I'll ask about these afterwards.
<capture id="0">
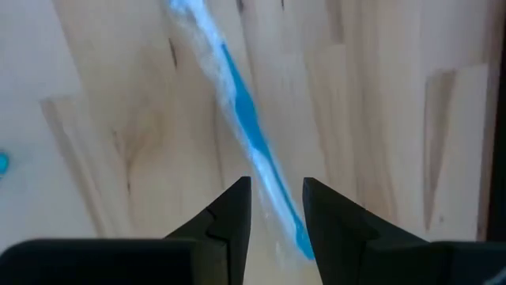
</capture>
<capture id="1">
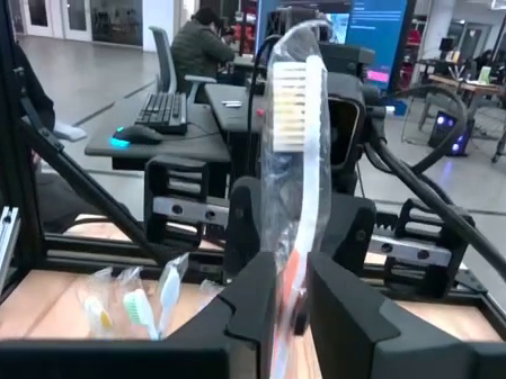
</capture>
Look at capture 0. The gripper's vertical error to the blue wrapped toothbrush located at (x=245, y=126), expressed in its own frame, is 1.6 cm up.
